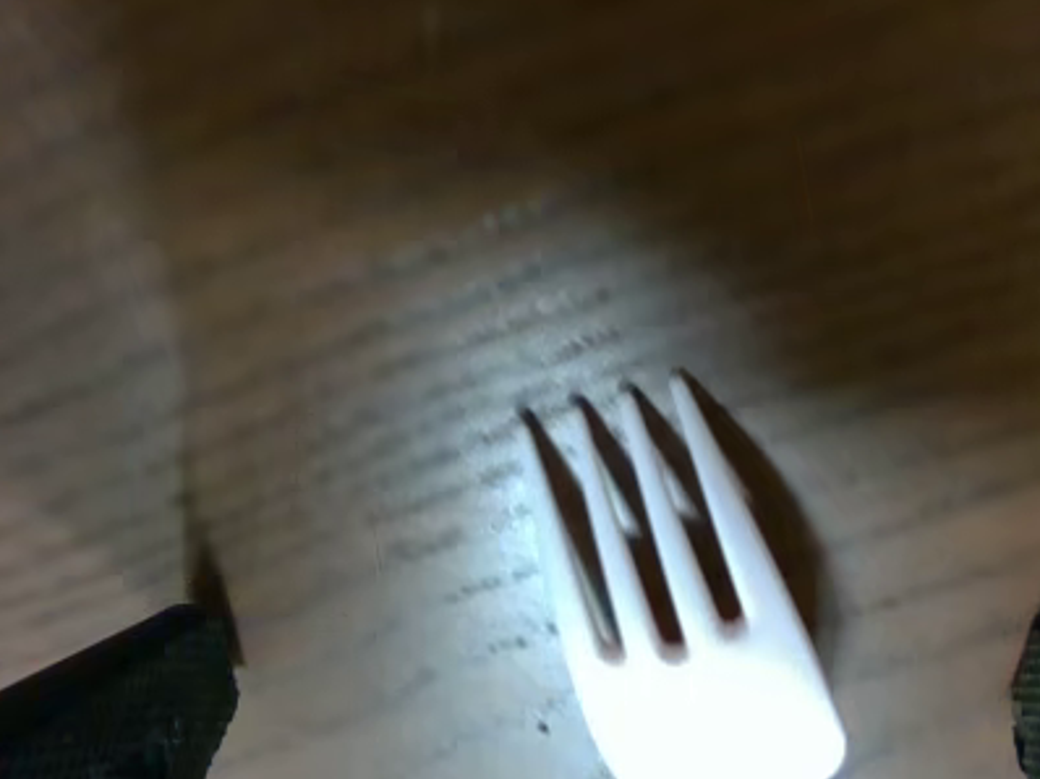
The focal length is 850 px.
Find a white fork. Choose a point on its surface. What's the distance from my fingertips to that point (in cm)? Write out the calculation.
Where the fingertips would meet: pixel (615, 684), depth ≈ 9.5 cm
White fork: pixel (709, 712), depth ≈ 8.6 cm
Forward = object depth - fingertip depth = 8.6 - 9.5 = -0.9 cm
Right of the fingertips ≈ 1.0 cm
Down from the fingertips ≈ 0.0 cm
Straight-line distance = √(forward² + right² + down²) = √((-0.9)² + 1.0² + 0.0²) = 1.3 cm
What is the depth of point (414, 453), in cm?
8.1
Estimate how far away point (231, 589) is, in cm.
9.1
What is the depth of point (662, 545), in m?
0.08
